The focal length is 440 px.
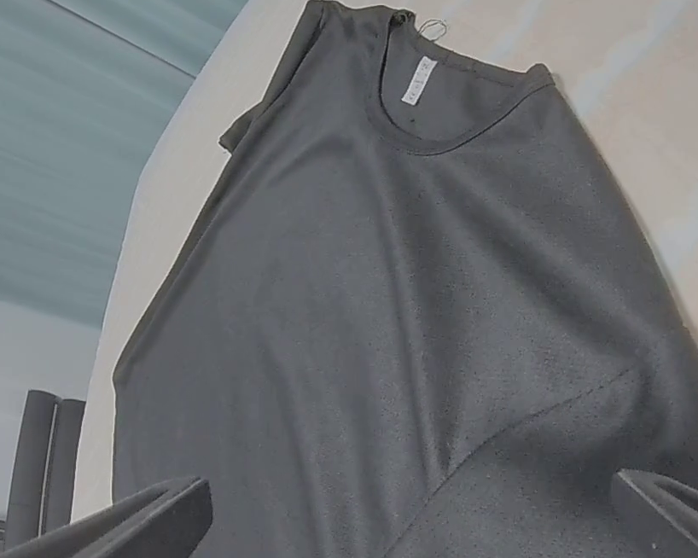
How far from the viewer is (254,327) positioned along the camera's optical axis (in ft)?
1.068

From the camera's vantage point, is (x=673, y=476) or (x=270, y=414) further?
(x=270, y=414)

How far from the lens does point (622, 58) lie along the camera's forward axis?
0.154 metres

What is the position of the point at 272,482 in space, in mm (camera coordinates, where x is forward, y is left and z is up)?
(250, 47, -120)

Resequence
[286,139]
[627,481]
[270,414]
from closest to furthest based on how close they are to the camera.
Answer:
[627,481], [270,414], [286,139]

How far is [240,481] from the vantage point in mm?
280

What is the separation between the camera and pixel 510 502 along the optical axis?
13.3 centimetres

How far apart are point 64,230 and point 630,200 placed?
7.859 ft

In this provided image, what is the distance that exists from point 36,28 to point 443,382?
186.8 centimetres

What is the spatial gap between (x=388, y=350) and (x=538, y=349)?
0.078 metres

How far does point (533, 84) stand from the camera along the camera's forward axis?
0.183 m

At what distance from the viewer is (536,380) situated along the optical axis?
14.3 centimetres

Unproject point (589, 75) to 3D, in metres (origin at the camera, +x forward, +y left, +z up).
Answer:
(0.167, -0.105, 0.090)

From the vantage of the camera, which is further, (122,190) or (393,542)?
(122,190)

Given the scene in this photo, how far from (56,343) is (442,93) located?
2744 millimetres

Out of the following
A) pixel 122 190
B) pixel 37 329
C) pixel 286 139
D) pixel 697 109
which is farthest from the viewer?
pixel 37 329

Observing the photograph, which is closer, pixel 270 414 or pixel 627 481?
pixel 627 481

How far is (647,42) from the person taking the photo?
0.479ft

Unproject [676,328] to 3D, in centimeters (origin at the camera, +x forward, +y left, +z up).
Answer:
(10.9, -9.6, -1.6)

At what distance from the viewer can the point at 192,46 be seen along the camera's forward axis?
146.6cm

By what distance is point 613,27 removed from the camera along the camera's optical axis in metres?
0.162

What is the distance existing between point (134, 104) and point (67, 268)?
1070 millimetres

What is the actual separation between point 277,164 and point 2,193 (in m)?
2.068
